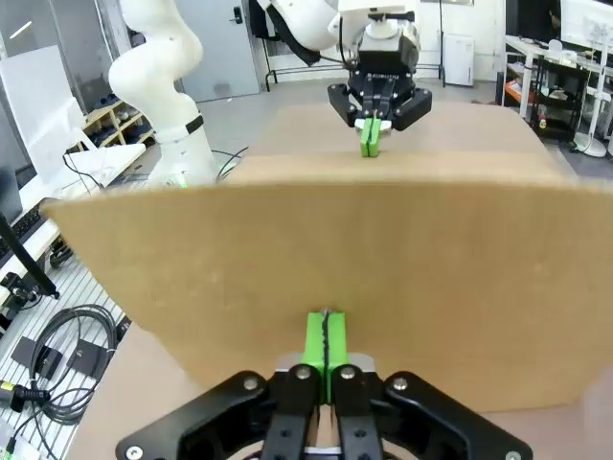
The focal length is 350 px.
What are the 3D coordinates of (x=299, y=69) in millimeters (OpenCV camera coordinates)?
(-89, -1976, 3670)

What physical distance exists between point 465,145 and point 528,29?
3.340m

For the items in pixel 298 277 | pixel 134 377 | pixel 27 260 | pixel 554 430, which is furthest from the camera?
pixel 27 260

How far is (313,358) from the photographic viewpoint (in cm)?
12.9

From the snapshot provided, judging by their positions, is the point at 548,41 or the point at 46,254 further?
the point at 548,41

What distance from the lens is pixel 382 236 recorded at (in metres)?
0.124

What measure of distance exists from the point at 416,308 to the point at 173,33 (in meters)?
0.738

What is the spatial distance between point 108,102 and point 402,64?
3.257 m

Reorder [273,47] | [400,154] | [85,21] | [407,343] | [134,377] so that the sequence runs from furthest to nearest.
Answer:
1. [273,47]
2. [85,21]
3. [400,154]
4. [134,377]
5. [407,343]

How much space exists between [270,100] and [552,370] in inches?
142.15

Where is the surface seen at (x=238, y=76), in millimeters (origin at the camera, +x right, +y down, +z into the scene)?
(-764, -1827, 3507)

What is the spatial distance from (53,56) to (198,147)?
823mm

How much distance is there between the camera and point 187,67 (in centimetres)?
65.4

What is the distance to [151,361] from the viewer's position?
0.319 metres

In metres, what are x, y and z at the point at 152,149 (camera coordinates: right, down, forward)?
(-1.476, -0.850, 2.981)

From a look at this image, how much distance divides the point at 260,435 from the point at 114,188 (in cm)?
102.3

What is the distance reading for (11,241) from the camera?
0.417 metres

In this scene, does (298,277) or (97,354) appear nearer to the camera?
(298,277)

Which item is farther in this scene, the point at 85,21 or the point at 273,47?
the point at 273,47

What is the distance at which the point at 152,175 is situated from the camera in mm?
771

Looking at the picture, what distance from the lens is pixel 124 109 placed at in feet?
9.194

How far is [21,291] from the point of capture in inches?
22.98

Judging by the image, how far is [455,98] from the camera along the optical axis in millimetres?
2965
